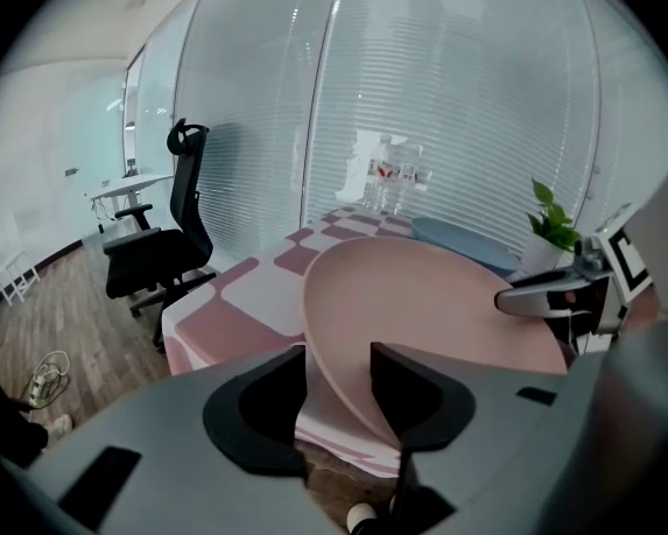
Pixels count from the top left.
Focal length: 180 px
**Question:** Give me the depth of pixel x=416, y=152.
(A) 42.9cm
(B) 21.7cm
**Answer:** (A)

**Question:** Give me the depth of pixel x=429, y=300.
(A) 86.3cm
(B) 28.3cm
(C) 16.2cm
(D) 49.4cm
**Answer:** (C)

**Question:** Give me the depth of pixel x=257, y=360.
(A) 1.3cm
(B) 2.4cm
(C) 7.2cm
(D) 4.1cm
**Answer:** (C)

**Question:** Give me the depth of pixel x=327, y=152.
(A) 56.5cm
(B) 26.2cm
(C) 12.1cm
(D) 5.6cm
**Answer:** (A)

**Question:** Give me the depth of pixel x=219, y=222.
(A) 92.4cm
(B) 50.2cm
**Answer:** (A)

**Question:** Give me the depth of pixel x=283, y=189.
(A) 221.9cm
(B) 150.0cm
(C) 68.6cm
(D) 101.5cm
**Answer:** (C)

